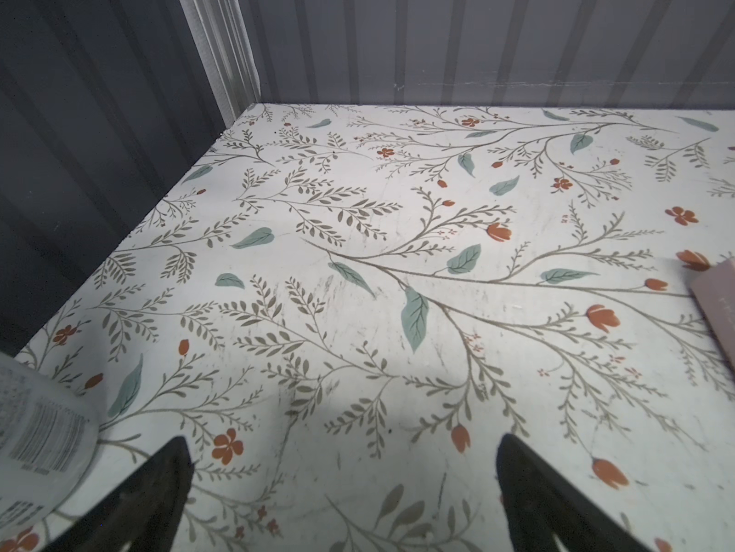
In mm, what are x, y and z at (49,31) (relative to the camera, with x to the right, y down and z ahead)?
(-233, -167, 207)

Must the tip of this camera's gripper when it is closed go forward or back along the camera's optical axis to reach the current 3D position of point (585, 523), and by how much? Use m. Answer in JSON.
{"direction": "back", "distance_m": 0.027}

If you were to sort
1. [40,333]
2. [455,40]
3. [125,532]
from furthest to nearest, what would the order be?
[455,40] → [40,333] → [125,532]

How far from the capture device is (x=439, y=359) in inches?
6.50

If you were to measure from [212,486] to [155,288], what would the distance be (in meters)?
0.131

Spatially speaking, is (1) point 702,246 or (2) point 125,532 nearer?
(2) point 125,532

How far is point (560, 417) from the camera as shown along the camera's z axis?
0.146m

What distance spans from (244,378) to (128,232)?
0.229m

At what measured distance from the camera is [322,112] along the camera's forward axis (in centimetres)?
34.9

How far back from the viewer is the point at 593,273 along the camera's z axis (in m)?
0.195

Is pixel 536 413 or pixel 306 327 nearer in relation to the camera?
pixel 536 413

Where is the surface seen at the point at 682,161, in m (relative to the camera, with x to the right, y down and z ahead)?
(0.240, -0.082, 0.258)

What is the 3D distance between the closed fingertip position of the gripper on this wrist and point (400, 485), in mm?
54

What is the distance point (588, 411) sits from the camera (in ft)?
0.482

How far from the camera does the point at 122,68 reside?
0.262m

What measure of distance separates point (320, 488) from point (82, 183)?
290mm

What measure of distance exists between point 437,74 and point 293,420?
0.374 metres

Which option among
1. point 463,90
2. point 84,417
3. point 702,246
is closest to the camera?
point 84,417

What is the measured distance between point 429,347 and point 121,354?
7.09 inches

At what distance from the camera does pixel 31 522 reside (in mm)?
121

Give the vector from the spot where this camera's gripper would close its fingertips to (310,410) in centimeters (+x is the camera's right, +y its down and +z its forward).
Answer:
(-2.0, 1.1, 5.8)

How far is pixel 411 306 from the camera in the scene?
186mm

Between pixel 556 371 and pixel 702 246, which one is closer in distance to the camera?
pixel 556 371

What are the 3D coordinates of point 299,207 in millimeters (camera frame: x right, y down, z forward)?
(-56, -52, 248)

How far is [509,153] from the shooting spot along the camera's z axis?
27.8cm

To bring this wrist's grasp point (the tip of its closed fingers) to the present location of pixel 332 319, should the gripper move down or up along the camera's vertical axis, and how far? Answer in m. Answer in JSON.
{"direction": "up", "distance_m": 0.027}

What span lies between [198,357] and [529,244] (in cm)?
21.6
